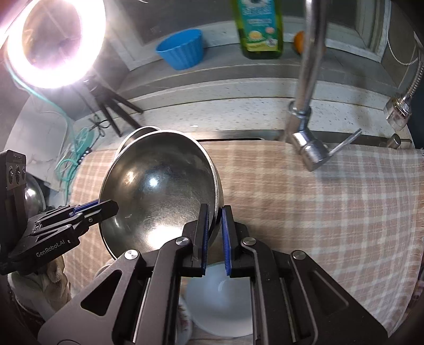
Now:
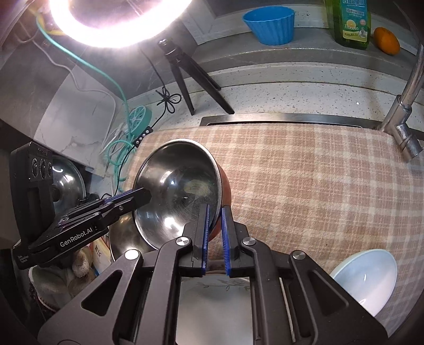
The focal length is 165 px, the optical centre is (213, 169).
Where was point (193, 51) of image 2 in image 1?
[123, 79]
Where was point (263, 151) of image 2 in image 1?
hidden
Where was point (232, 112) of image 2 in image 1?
hidden
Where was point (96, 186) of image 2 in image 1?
[53, 199]
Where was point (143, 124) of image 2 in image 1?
[86, 145]
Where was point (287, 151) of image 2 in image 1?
hidden
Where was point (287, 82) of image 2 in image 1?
[196, 102]
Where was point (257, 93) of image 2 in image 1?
[169, 115]
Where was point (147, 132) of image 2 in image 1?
[87, 152]
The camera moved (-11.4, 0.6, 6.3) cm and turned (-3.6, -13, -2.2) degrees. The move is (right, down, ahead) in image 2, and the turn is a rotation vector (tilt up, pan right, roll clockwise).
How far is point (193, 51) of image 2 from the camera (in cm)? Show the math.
In image 1: (123, 79)
Lens distortion: too large to triangulate
Depth by eye ≈ 36.4 cm
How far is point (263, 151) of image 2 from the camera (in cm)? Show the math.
In image 1: hidden, so can't triangulate
Depth by eye ≈ 24.8 cm
